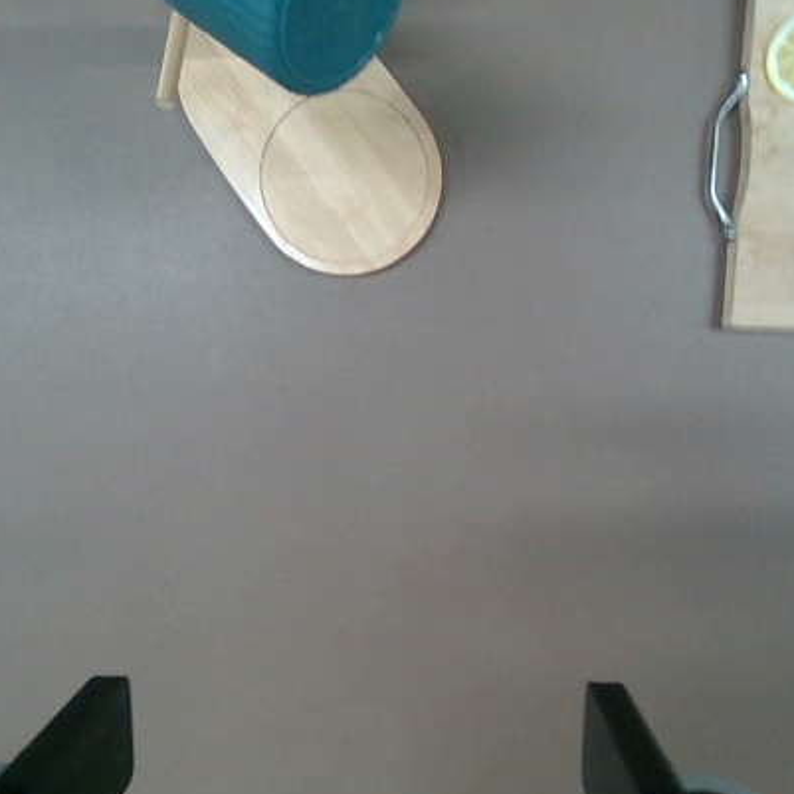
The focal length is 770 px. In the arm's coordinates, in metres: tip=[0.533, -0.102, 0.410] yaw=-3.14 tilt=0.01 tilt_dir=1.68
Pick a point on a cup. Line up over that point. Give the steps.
Cup: at (274, 0)
Where the gripper would land: (394, 464)
Offset right in the image: about -0.034 m
Offset up in the image: about 0.207 m
Image right, in the arm's axes = (cos(yaw), sin(yaw)) = (cos(-3.14), sin(-3.14)) = (-1.000, -0.002)
Image up, in the arm's axes = (-sin(yaw), cos(yaw)) = (0.002, -1.000)
Move = offset right * image right + offset up * image up = -0.034 * (-1.000, -0.002) + 0.207 * (0.002, -1.000) = (0.034, -0.207) m
Target = tip + move = (0.533, -0.102) + (0.034, -0.207) = (0.567, -0.309) m
Distance to move = sqrt(0.034^2 + (-0.207)^2) = 0.210 m
Lined up already (within 0.02 m)? 0.210 >= 0.02, so no
